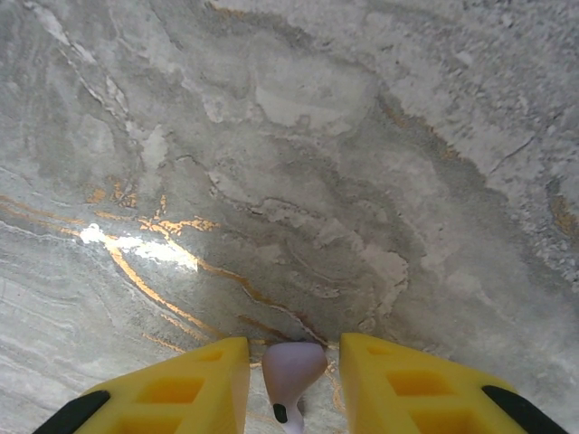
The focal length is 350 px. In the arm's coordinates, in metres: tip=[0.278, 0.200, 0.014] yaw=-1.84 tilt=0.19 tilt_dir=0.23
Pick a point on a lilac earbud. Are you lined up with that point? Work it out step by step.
Lilac earbud: pixel (292, 368)
Where the gripper would land: (294, 350)
Error right in the image ≈ 0.001 m
Error up in the image ≈ 0.000 m
Image right, in the arm's axes = (cos(yaw), sin(yaw)) = (cos(-1.84), sin(-1.84)) = (-0.266, -0.964)
Image up, in the arm's axes = (-sin(yaw), cos(yaw)) = (0.964, -0.266)
Move = error right × image right + error up × image up = 0.001 × (-0.266, -0.964) + 0.000 × (0.964, -0.266) = (0.000, -0.001) m
Target = tip + move = (0.278, 0.200) + (0.000, -0.001) = (0.278, 0.199) m
Length of the move = √(0.000² + (-0.001)²) = 0.001 m
Lined up (within 0.02 m)? 0.001 < 0.02, so yes
